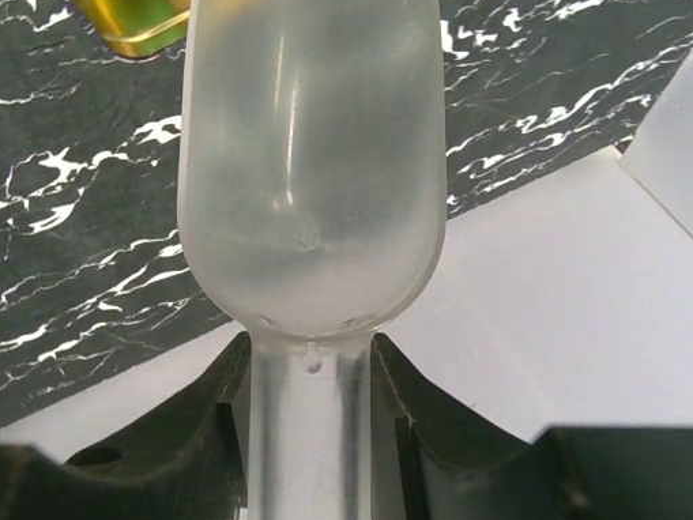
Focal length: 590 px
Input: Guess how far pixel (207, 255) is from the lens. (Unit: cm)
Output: about 11.5 centimetres
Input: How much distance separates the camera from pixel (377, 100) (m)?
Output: about 0.117 metres
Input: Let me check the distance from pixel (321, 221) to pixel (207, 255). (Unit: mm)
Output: about 24 millimetres
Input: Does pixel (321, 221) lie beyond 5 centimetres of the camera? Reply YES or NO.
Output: YES
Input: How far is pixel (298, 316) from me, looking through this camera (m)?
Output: about 0.117 metres
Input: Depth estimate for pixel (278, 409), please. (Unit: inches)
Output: about 4.6 inches
